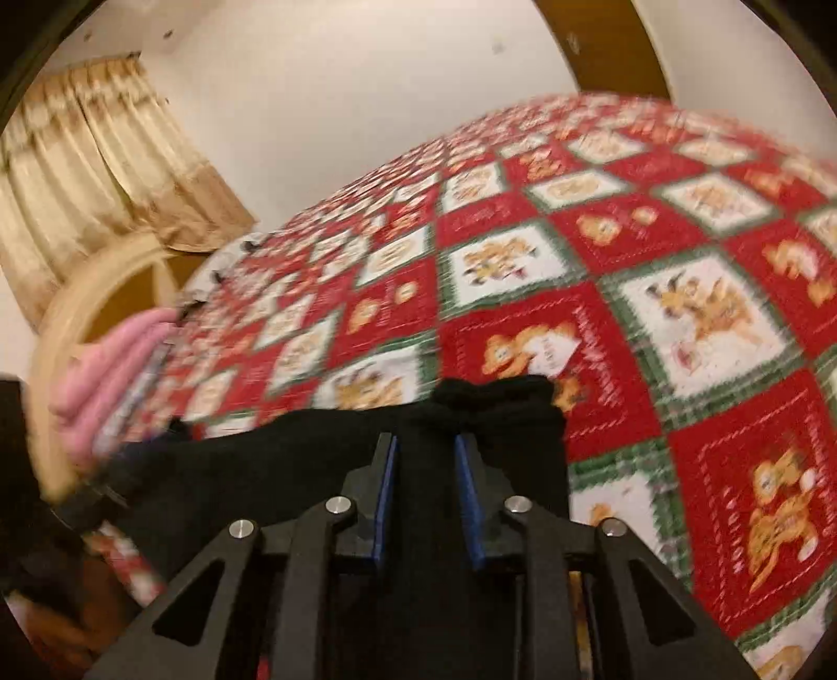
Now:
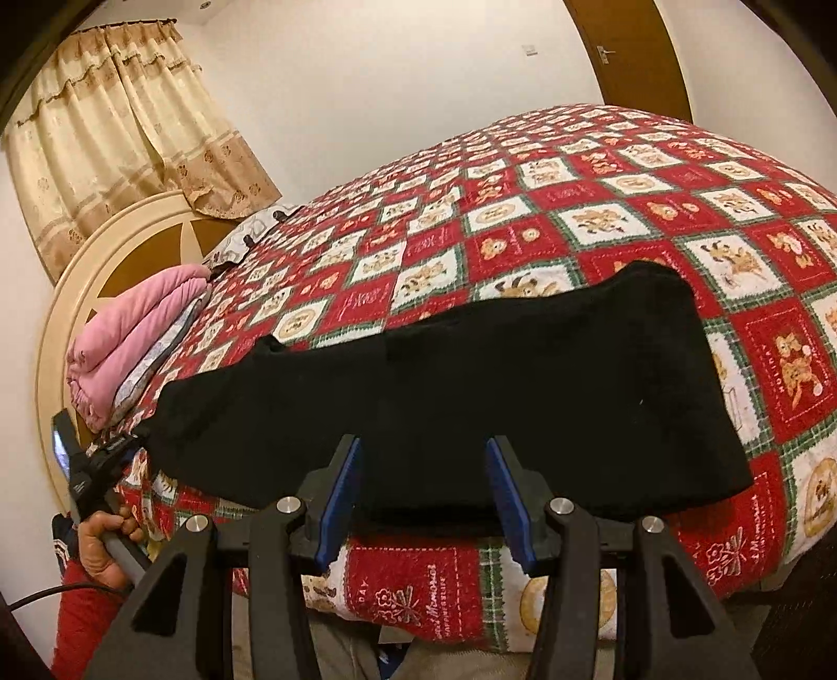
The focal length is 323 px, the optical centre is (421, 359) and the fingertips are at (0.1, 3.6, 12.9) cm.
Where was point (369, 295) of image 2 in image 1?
[259, 370]
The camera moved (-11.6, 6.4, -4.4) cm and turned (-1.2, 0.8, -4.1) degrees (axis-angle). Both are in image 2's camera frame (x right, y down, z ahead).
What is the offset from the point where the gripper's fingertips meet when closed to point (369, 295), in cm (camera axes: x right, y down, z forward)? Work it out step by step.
In image 1: (259, 370)
Lens distortion: too large to triangulate
Estimated depth ≈ 34.2 cm
Right of the camera ≈ -5.6 cm
Down from the camera ≈ -7.0 cm
From the fingertips = (right, down, depth) - fingertips = (-5.6, -7.0, 34.2) - (0.1, 3.6, 12.9) = (-5.7, -10.6, 21.3) cm
Is that point where the fingertips would close? no
